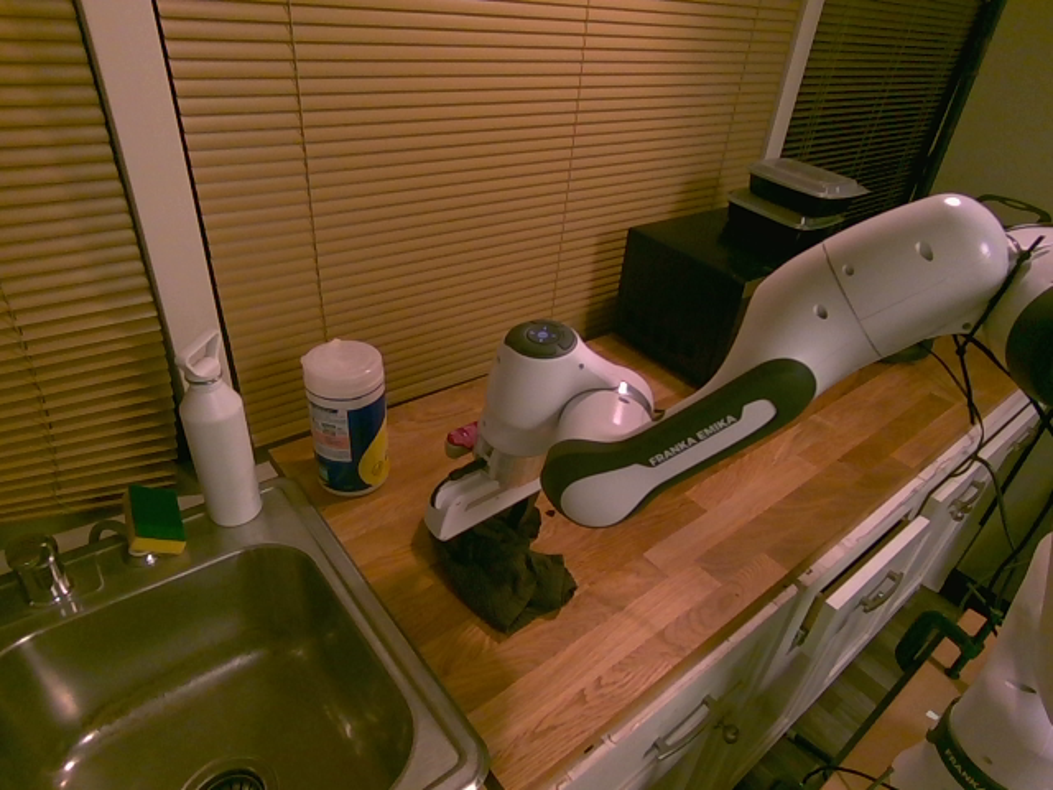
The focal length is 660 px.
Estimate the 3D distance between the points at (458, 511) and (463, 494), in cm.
2.4
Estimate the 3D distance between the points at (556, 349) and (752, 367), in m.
0.184
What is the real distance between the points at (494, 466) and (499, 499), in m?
0.070
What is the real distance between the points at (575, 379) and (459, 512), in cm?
20.5
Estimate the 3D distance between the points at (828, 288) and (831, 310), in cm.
1.7
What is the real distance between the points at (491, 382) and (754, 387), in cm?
26.3
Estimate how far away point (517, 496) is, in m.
0.795
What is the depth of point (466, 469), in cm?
71.0
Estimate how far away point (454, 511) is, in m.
0.715
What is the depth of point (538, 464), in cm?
71.7
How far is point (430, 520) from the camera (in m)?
0.742
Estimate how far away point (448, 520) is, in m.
0.721
